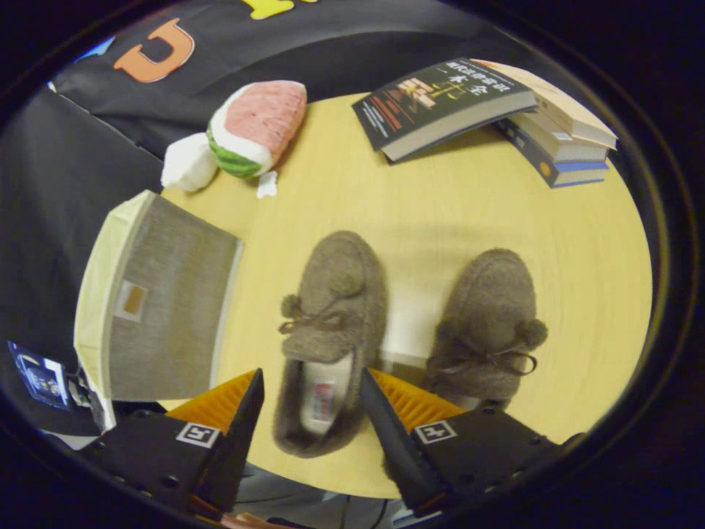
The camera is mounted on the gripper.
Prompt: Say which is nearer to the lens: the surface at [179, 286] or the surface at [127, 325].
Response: The surface at [127, 325]

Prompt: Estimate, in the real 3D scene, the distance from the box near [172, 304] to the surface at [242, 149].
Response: ~0.263 meters

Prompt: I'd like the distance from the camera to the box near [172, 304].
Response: ~0.198 meters

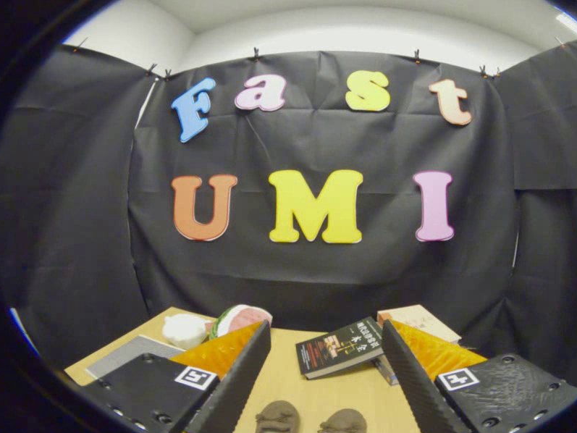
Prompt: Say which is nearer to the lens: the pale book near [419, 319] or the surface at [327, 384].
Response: The surface at [327, 384]

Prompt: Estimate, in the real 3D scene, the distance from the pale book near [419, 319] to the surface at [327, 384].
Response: ~0.342 meters

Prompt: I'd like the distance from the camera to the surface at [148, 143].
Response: ~1.055 meters

